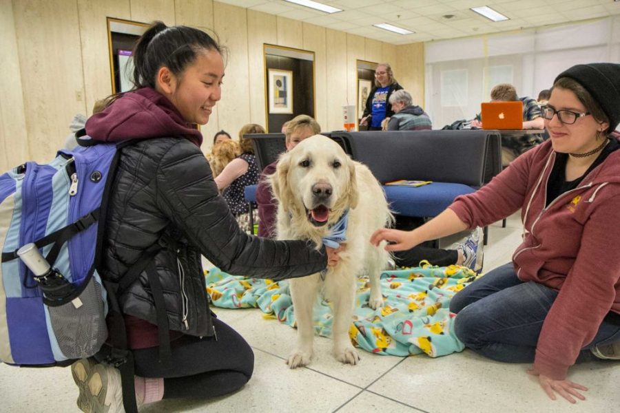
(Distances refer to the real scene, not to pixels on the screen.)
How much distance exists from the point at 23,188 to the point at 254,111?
7.81 m

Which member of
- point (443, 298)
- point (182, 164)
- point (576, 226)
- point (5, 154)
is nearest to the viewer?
point (182, 164)

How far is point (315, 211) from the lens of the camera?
5.84ft

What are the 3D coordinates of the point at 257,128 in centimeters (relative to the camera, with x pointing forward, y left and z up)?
(461, 52, 78)

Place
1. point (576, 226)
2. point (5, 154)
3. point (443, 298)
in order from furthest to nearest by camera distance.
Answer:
point (5, 154) → point (443, 298) → point (576, 226)

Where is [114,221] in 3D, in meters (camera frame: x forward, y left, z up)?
(1.31, 0.56, -0.04)

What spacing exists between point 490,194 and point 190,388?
138 cm

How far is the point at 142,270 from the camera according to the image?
1.35 m

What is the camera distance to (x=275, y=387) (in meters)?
1.68

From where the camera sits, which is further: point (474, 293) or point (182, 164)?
point (474, 293)

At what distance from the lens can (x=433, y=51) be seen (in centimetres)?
1268

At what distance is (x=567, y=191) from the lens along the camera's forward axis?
1617 millimetres

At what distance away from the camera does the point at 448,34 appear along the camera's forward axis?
38.7 feet

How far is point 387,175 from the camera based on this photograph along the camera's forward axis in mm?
3900

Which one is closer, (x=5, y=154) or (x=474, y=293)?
(x=474, y=293)

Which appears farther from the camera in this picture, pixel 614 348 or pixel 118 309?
pixel 614 348

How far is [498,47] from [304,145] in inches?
463

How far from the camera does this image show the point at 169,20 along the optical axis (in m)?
7.44

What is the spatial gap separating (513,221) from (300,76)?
630cm

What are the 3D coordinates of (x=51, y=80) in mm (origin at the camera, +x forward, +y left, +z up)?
(6105, 3438, 1680)

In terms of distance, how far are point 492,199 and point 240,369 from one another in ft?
3.97

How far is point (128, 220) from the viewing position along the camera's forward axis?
131 centimetres

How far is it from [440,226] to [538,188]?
39 cm
